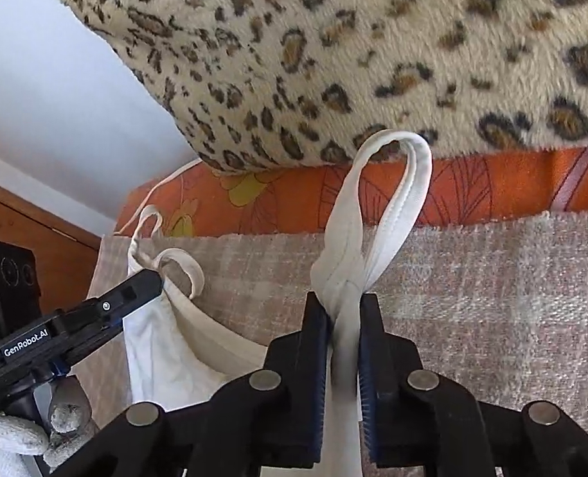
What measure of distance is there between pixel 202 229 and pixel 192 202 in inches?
2.10

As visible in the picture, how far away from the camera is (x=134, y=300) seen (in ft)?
0.75

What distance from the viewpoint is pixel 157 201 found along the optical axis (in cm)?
44.4

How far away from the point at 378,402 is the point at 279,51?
0.513 feet

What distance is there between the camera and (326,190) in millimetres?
216

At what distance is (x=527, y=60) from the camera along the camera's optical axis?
0.10m

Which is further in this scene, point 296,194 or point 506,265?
point 296,194

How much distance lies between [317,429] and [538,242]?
3.85 inches

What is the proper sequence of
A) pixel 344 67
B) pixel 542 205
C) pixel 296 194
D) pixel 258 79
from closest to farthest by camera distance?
pixel 542 205 → pixel 344 67 → pixel 258 79 → pixel 296 194

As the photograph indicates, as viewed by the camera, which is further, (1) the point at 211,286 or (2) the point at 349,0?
(1) the point at 211,286

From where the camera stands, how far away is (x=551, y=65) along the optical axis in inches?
3.81

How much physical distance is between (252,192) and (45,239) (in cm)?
158.5

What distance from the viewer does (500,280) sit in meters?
0.12

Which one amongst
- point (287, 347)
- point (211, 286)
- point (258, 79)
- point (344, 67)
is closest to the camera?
point (287, 347)

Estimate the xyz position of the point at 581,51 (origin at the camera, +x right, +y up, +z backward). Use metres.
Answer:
(0.086, 0.055, -0.086)

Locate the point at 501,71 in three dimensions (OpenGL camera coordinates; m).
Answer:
(0.070, 0.056, -0.112)

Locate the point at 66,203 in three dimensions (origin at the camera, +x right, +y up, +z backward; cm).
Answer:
(-102.1, 12.8, -155.5)

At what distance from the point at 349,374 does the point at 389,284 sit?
0.06 meters

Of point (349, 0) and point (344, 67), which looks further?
point (344, 67)

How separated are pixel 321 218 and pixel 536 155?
0.12 m

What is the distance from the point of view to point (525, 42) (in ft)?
0.32

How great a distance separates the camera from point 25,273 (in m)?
0.26

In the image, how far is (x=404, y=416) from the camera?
7.3 cm
